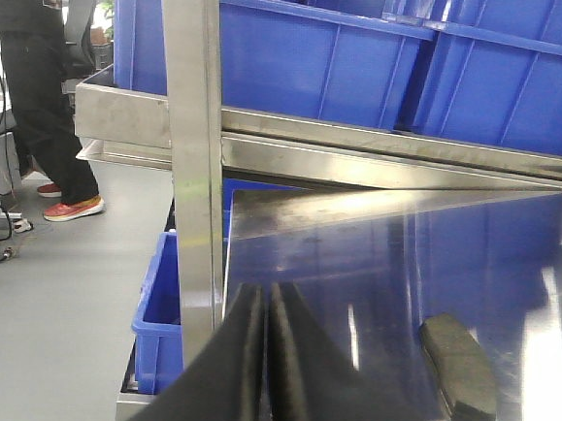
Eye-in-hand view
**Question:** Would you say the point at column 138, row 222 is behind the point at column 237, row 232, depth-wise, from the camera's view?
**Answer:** yes

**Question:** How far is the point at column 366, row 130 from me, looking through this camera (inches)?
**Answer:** 26.5

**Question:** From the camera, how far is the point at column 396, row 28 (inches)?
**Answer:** 26.9

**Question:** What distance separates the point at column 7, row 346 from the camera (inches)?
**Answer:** 63.3

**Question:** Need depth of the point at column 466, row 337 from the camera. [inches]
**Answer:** 14.5

